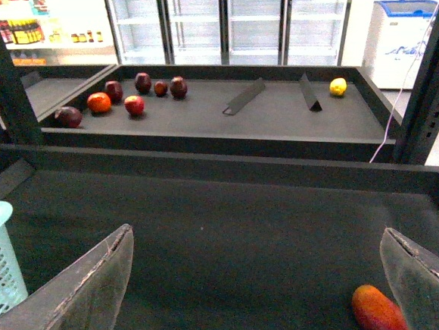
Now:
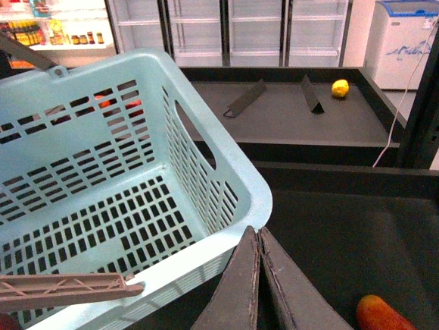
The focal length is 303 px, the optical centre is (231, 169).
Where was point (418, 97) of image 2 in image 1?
[414, 94]
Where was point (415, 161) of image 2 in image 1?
[410, 157]
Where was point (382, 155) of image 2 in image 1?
[378, 151]
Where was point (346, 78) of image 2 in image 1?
[344, 77]
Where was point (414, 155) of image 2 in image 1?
[409, 151]
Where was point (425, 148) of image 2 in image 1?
[420, 144]
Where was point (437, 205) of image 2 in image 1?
[432, 199]
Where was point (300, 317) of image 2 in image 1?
on the gripper
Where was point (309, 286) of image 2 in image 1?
on the gripper
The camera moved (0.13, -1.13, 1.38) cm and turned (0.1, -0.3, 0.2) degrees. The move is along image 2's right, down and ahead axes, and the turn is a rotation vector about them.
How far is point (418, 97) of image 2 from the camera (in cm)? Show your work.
Same point in image 1: (414, 94)
Lens distortion: small
Corrected for the turn = (414, 94) rotated by (-0.1, 0.3, -0.2) degrees = (416, 94)
Parallax in y = 94 - 97 = -3 px, too small to triangulate
Depth by eye ~ 64.9 cm
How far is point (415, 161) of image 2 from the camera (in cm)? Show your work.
Same point in image 1: (410, 157)
Lens distortion: small
Corrected for the turn = (410, 157) rotated by (-0.1, 0.3, -0.2) degrees = (412, 157)
Parallax in y = 157 - 161 = -4 px, too small to triangulate
Depth by eye ~ 69.6 cm
